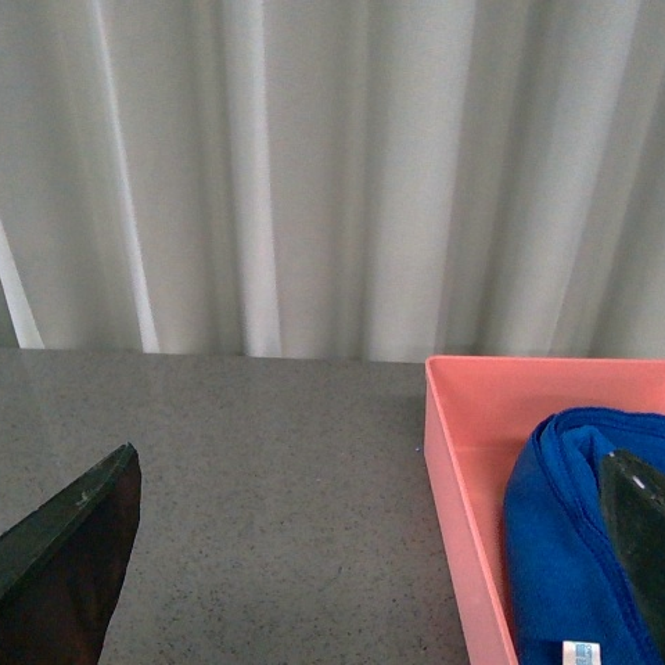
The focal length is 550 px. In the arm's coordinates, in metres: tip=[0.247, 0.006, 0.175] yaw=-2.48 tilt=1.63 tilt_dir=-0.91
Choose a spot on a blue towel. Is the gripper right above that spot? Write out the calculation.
Blue towel: pixel (571, 534)
Spot straight below the gripper: below the image
Gap right in the image ~ 0.171 m
Gap up in the image ~ 0.208 m
Image right, in the arm's axes = (cos(yaw), sin(yaw)) = (cos(-2.48), sin(-2.48)) = (-0.789, -0.614)
Image up, in the arm's axes = (-sin(yaw), cos(yaw)) = (0.614, -0.789)
Move = gap right * image right + gap up * image up = 0.171 * (-0.789, -0.614) + 0.208 * (0.614, -0.789) = (-0.007, -0.269) m
Goal = tip + move = (0.247, 0.006) + (-0.007, -0.269) = (0.240, -0.263) m
Distance to move = sqrt((-0.007)**2 + (-0.269)**2) = 0.269 m
Lined up (within 0.02 m)? 0.269 >= 0.02, so no
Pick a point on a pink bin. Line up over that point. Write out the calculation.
Pink bin: pixel (455, 484)
Spot straight below the gripper: below the image
Gap right in the image ~ 0.086 m
Gap up in the image ~ 0.219 m
Image right, in the arm's axes = (cos(yaw), sin(yaw)) = (cos(-2.48), sin(-2.48)) = (-0.789, -0.614)
Image up, in the arm's axes = (-sin(yaw), cos(yaw)) = (0.614, -0.789)
Move = gap right * image right + gap up * image up = 0.086 * (-0.789, -0.614) + 0.219 * (0.614, -0.789) = (0.067, -0.226) m
Goal = tip + move = (0.247, 0.006) + (0.067, -0.226) = (0.314, -0.220) m
Distance to move = sqrt(0.067**2 + (-0.226)**2) = 0.236 m
Lined up before moving (within 0.02 m)? 0.236 >= 0.02, so no
